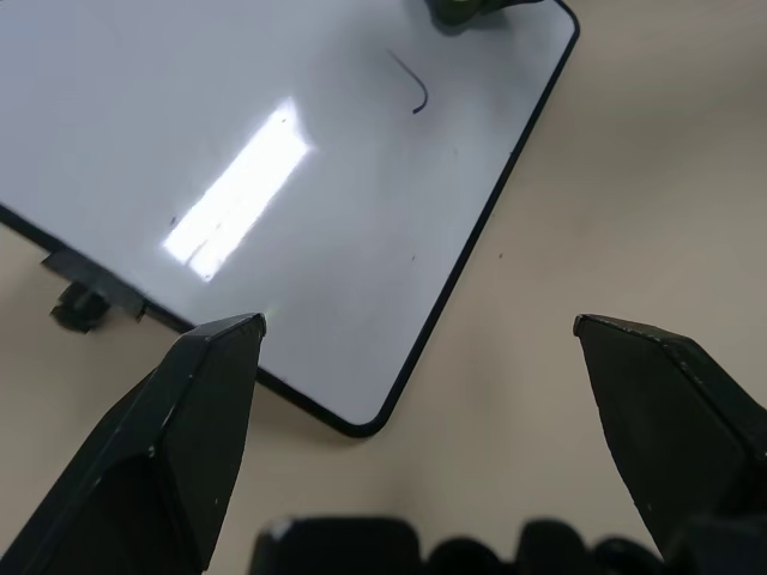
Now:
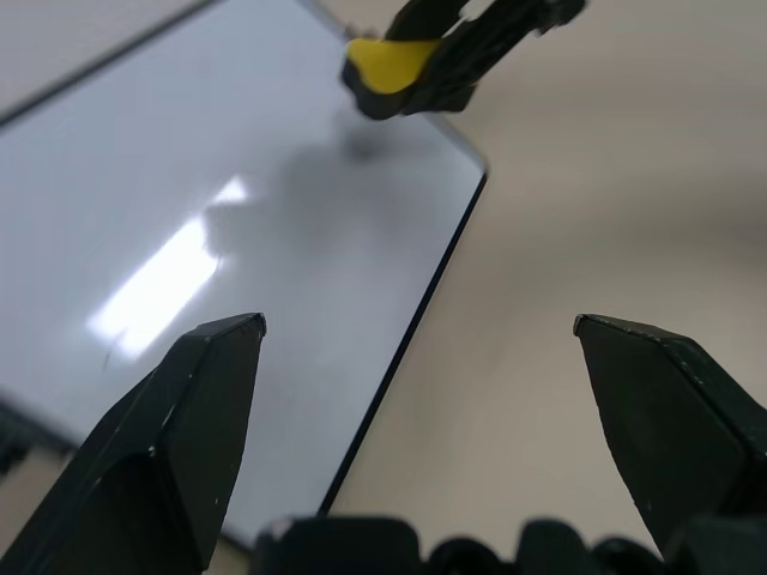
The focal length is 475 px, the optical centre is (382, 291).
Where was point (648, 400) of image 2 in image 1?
on the gripper
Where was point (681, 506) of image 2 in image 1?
on the gripper
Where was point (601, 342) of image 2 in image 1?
on the gripper
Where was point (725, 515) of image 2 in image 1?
on the gripper
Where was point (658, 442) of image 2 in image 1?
on the gripper
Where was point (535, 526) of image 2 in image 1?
on the gripper
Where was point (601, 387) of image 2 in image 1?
on the gripper
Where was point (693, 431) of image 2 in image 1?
on the gripper
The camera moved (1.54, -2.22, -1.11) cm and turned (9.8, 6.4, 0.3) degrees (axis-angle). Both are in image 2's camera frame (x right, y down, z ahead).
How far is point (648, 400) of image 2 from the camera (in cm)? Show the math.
Match in image 1: it moves with the camera, so can't triangulate
Depth ≈ 7.8 cm
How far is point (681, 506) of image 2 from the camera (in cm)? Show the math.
Match in image 1: it moves with the camera, so can't triangulate
Depth ≈ 7.0 cm
